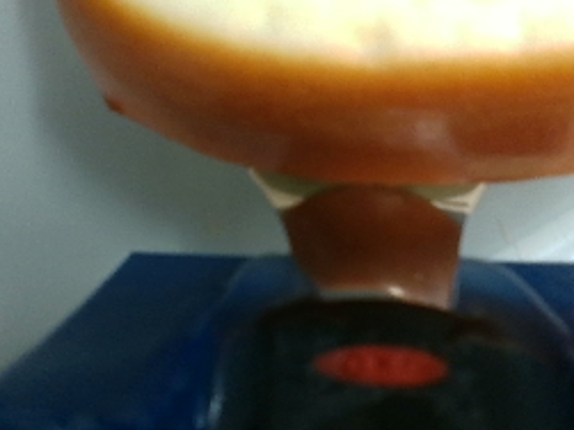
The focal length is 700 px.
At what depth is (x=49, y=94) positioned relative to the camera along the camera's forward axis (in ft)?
0.41

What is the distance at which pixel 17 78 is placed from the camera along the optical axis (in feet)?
0.41

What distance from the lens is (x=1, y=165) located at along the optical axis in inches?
4.76

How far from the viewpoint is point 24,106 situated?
12.3 centimetres
